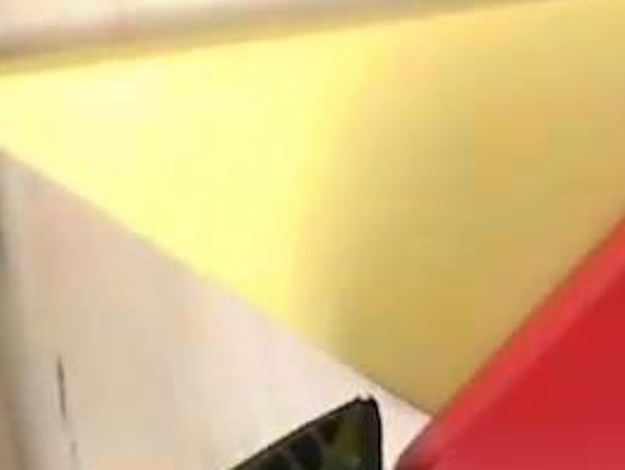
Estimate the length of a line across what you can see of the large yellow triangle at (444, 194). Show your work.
Real span ~ 4.1 cm
Opposite edges: (418, 3), (470, 373)
Span in the image = sqrt((470 - 418)**2 + (373 - 3)**2) = 374 px
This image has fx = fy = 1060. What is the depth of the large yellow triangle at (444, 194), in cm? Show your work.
Distance from the camera = focal length * real span / span in the image = 1060 * 4.1 / 374 = 11.6 cm
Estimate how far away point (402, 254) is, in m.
0.11
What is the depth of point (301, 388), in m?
0.13
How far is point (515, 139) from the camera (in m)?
0.11
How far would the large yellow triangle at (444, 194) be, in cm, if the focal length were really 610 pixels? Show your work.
Distance from the camera = focal length * real span / span in the image = 610 * 4.1 / 374 = 6.7 cm
